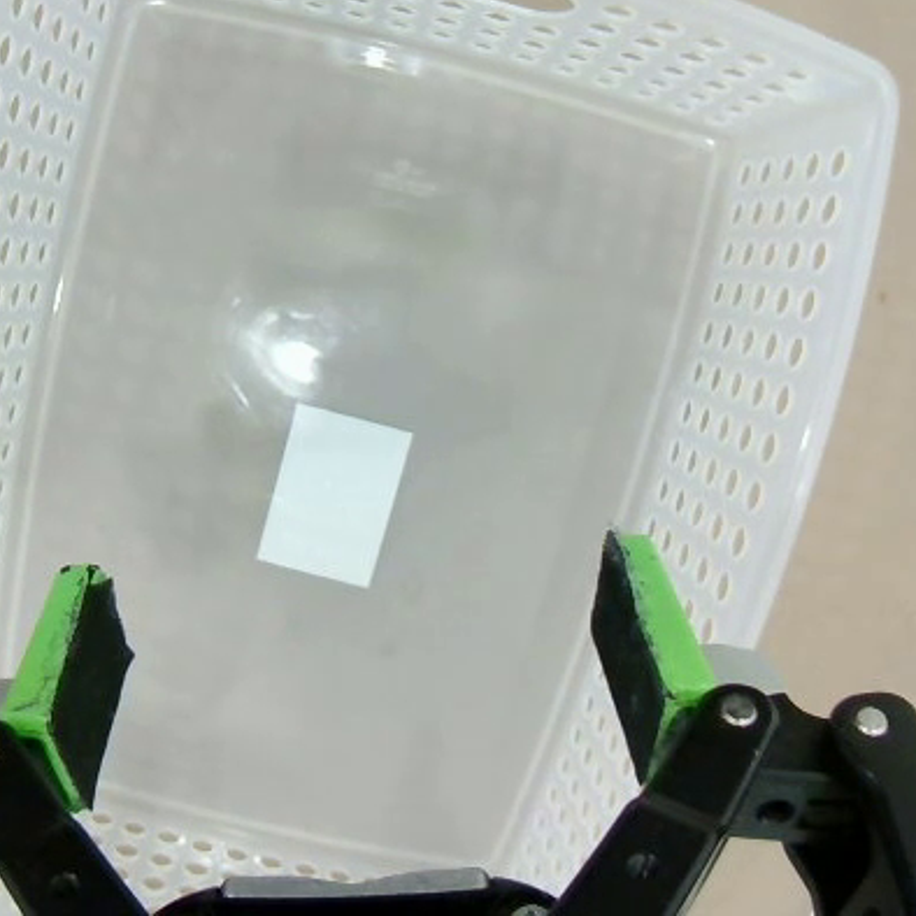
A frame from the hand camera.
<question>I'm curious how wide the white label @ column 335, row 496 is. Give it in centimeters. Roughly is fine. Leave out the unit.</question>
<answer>4</answer>
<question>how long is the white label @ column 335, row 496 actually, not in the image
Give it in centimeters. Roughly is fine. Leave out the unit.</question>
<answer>5</answer>
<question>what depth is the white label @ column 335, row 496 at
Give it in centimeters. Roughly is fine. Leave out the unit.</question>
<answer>25</answer>
